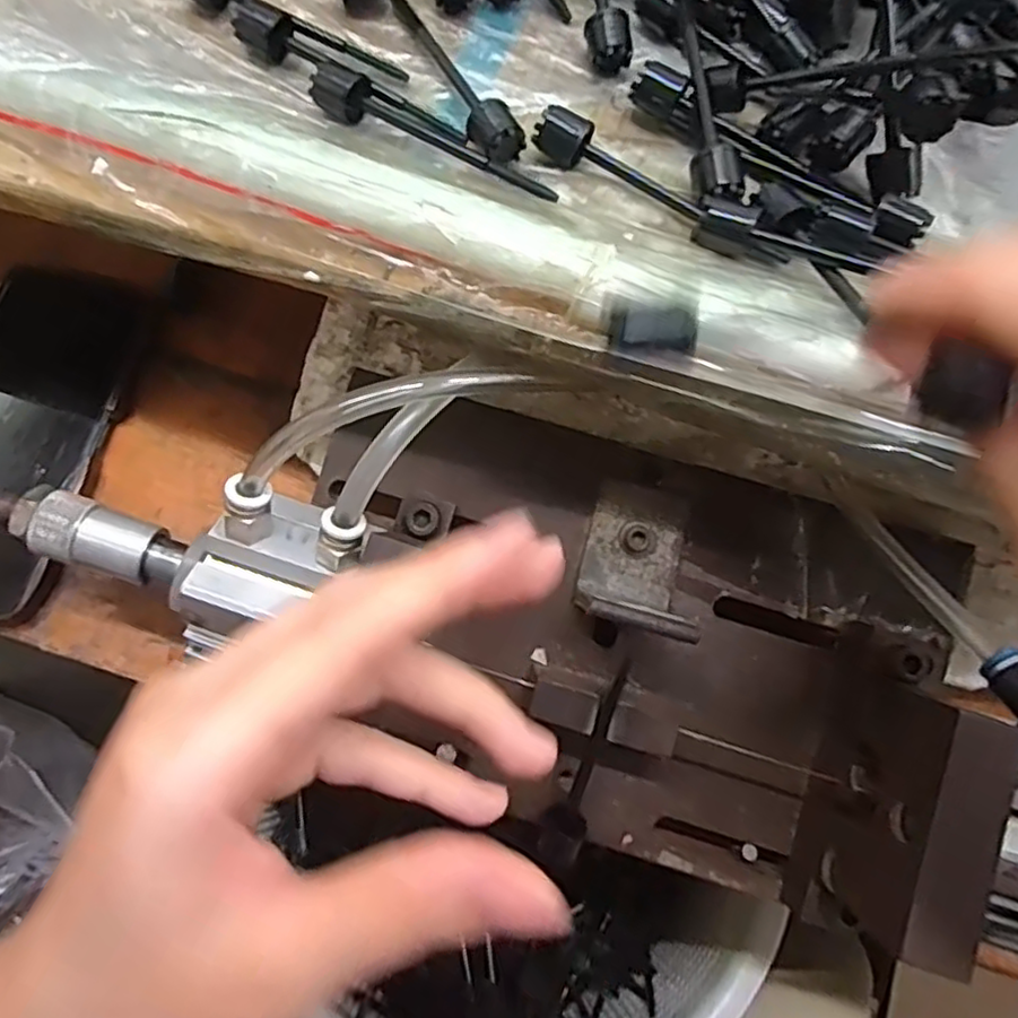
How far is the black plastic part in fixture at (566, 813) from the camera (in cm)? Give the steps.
Edge pixels: (630, 661), (539, 857)
True size ~ 7.4 cm
Apparent size = sqrt((630 - 539)**2 + (857 - 661)**2) = 216 px
Focal length ~ 730 px
Depth = focal length * true size / apparent size = 730 * 7.4 / 216 = 25.0 cm
